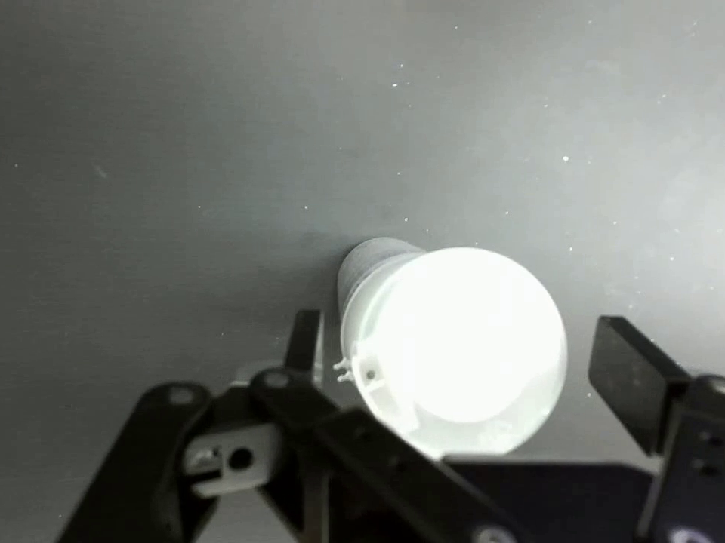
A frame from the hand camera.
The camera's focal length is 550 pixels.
- Estimate the camera's range to pixel 297,268. (Unit: cm) Round it.
- 37 cm
- In terms of distance to the camera, which is greater: pixel 424,231 or pixel 362,424?
- pixel 424,231
- Is pixel 503,53 or is pixel 697,405 the farther one from the camera?
- pixel 503,53
- Is pixel 128,290 nearer than 20 cm to the camera or not? Reply YES or NO.
- NO
